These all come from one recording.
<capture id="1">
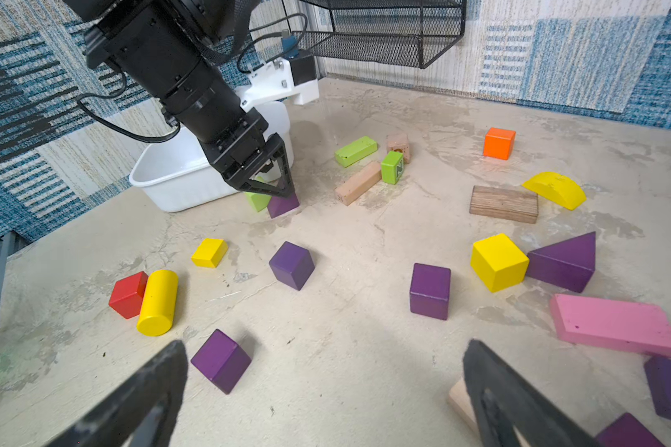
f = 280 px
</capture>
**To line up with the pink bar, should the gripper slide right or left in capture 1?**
right

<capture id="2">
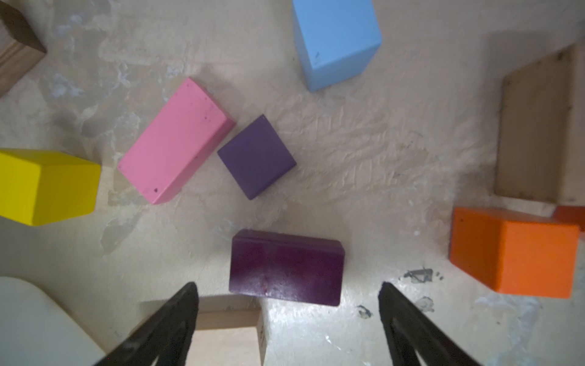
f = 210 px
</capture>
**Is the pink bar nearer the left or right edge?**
left

